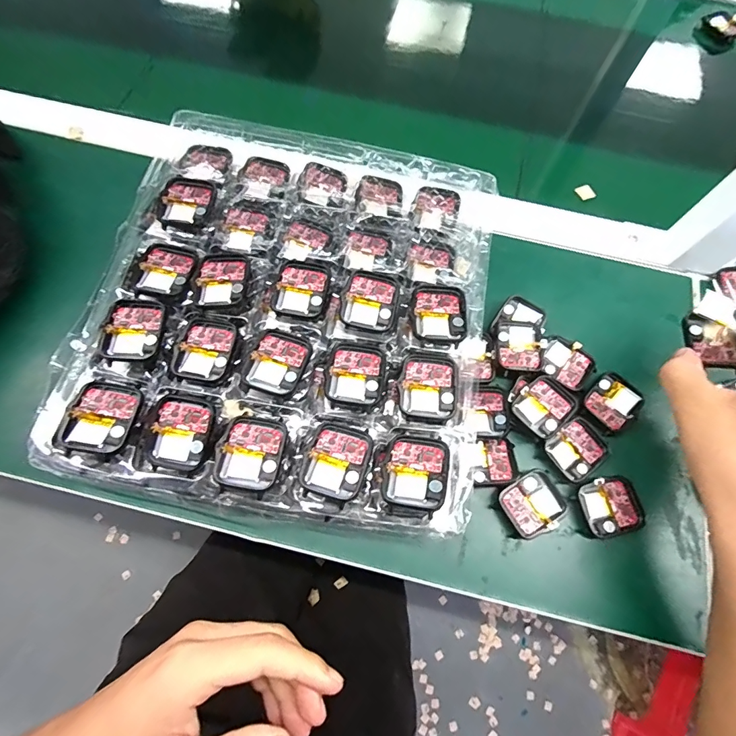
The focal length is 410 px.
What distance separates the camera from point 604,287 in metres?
0.357

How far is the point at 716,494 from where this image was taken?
0.228 meters

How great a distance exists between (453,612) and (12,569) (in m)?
0.975

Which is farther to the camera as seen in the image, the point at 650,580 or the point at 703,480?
the point at 650,580

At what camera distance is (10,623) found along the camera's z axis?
84.6cm

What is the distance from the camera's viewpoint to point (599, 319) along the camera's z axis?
0.345 m

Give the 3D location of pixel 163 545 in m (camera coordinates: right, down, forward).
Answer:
(-0.458, 0.396, 0.906)

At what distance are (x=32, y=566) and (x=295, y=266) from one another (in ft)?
3.423

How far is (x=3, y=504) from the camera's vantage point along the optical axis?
2.969ft

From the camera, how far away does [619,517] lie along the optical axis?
0.287 m

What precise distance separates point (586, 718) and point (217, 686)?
1.026m

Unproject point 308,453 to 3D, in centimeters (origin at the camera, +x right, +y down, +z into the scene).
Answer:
(-3.6, 5.1, 24.5)

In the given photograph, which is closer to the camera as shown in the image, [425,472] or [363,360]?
[425,472]

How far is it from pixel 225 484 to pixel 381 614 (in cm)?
34.4

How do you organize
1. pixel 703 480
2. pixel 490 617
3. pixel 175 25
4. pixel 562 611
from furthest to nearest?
pixel 490 617 → pixel 175 25 → pixel 562 611 → pixel 703 480

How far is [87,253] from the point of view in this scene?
1.186ft

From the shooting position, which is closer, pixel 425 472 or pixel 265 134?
pixel 425 472

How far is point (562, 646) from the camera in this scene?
2.908 feet

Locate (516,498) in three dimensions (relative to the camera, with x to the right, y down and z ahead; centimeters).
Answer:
(10.6, 9.3, 28.9)

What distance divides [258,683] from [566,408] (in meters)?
0.279

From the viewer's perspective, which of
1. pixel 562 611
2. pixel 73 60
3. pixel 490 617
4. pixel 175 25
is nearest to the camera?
pixel 562 611

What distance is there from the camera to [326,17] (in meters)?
1.005

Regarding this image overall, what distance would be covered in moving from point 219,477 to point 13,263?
24.9 cm
